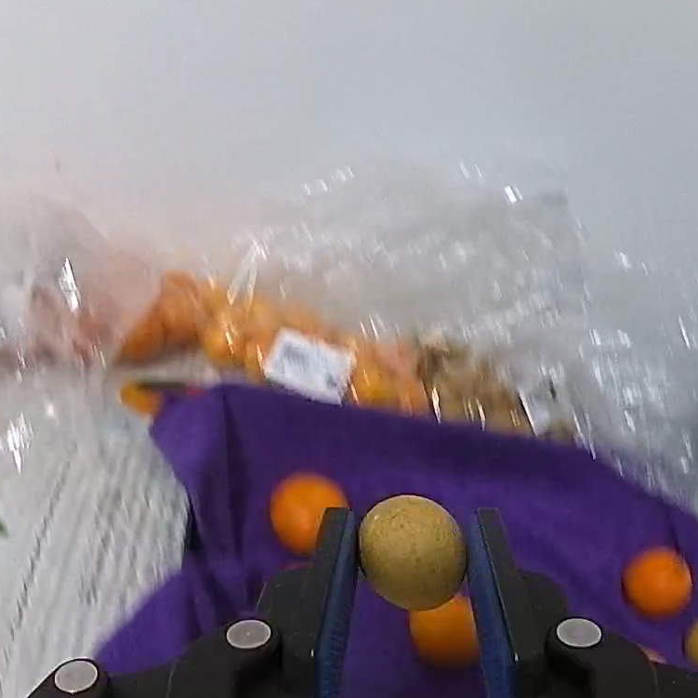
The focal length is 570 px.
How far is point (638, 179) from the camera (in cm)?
50.3
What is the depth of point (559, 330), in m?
0.435
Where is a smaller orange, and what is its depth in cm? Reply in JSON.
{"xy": [659, 579], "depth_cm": 29.9}
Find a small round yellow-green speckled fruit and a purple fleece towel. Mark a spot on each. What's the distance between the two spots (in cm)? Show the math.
Small round yellow-green speckled fruit: pixel (411, 546), depth ≈ 10.8 cm
Purple fleece towel: pixel (576, 520), depth ≈ 37.4 cm
Gap across the image ≈ 13.2 cm
Depth gap = 37.4 - 10.8 = 26.6 cm
Distance = √(gap across the image² + depth gap²) = √(13.2² + 26.6²) = 29.7 cm
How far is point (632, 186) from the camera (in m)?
0.505
